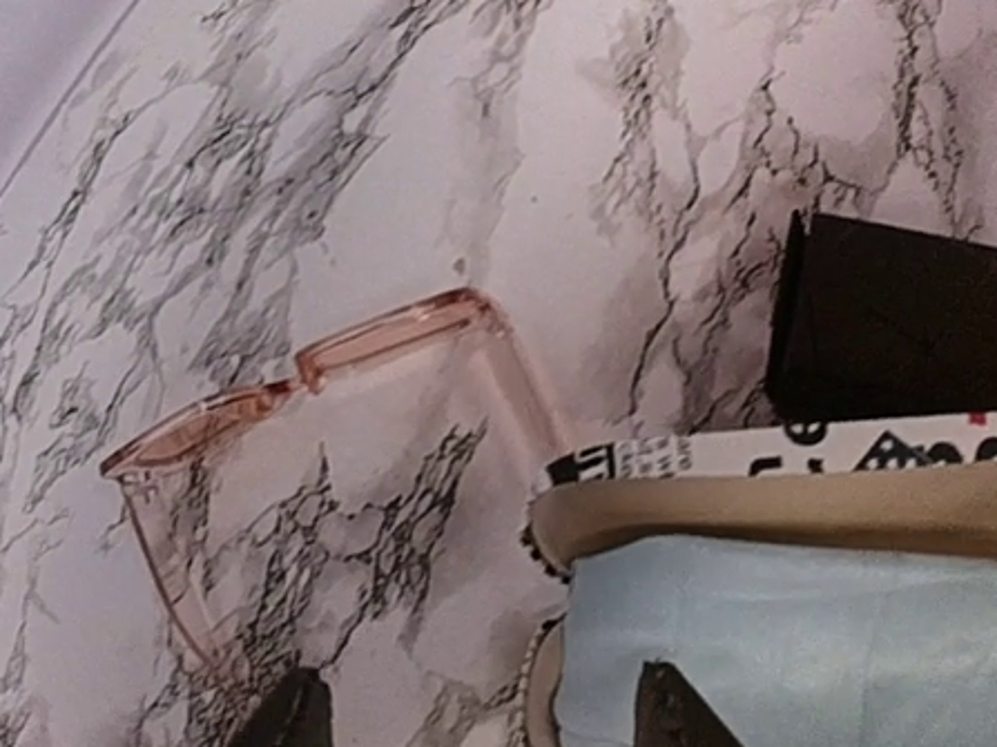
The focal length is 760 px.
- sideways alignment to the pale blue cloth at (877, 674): Right: 10.4 cm.
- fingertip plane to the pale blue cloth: 4.5 cm.
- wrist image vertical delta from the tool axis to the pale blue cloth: Down: 6.6 cm.
